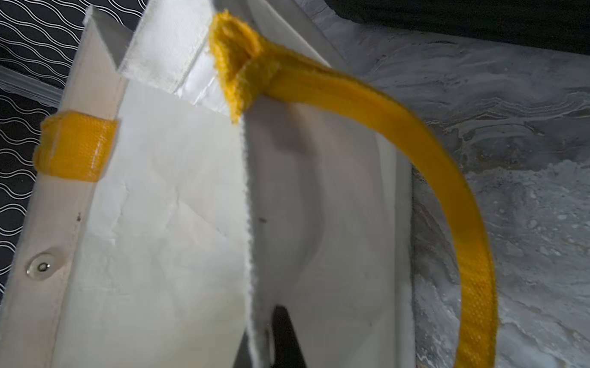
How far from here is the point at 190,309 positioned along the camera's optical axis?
247mm

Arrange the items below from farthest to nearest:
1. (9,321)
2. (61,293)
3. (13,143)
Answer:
(13,143), (61,293), (9,321)

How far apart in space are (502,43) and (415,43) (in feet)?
0.235

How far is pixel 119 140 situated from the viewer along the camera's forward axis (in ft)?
0.729

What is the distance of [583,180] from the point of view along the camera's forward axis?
20.6 cm

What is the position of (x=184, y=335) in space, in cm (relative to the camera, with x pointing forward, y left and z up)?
(24.3, 9.3, -11.7)

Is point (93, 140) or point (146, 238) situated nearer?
point (93, 140)

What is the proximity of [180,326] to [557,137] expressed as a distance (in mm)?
316

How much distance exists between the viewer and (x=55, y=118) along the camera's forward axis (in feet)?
0.635

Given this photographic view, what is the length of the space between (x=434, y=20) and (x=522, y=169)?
129 millimetres

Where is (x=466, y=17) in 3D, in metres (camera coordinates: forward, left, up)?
(0.222, -0.130, 0.119)

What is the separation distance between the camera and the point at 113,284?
229 mm

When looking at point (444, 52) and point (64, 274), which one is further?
point (444, 52)

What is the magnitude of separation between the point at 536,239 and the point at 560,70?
0.117 metres

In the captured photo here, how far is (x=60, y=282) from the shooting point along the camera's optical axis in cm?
21.4

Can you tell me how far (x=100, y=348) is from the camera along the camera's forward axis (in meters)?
0.222

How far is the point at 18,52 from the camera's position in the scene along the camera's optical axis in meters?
0.592

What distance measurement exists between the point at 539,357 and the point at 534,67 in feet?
0.623

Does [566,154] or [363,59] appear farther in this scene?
[363,59]

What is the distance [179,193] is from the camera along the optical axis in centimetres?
23.8

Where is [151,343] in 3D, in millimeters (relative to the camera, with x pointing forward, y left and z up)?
(237, 119, -121)

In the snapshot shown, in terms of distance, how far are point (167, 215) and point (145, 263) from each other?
0.135ft

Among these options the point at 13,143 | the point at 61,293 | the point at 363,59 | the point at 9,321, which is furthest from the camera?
the point at 13,143
